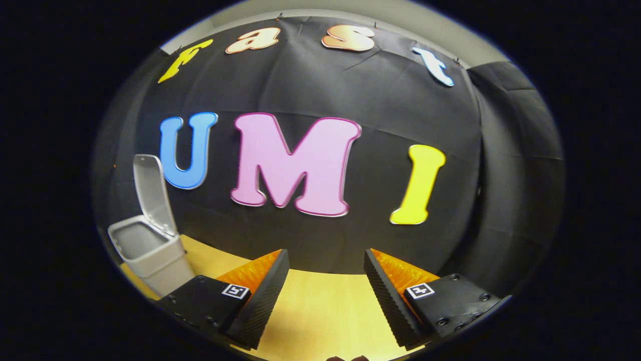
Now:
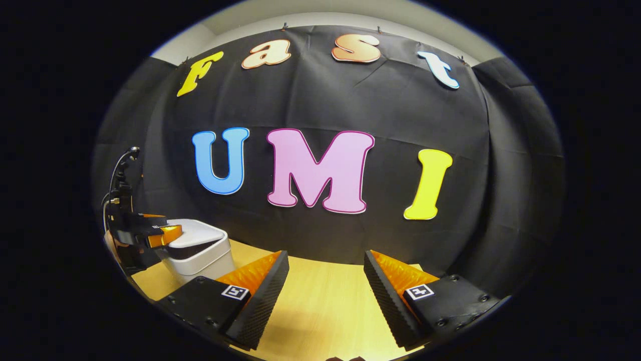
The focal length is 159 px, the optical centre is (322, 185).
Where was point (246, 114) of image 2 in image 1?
[217, 98]
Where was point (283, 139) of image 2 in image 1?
[253, 125]
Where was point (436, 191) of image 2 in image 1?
[427, 192]
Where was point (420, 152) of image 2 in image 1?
[411, 148]
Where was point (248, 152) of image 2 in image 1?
[213, 140]
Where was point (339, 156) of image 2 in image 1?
[318, 146]
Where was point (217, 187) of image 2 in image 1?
[178, 181]
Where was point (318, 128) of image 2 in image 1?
[295, 113]
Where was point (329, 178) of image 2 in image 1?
[304, 173]
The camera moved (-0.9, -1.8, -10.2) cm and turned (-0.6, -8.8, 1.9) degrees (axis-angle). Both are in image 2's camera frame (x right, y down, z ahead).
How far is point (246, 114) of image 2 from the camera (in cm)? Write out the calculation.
In image 1: (217, 98)
Lens distortion: too large to triangulate
Depth ≈ 57.6 cm
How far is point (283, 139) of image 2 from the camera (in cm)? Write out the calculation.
In image 1: (253, 125)
Lens distortion: too large to triangulate
Depth ≈ 57.9 cm
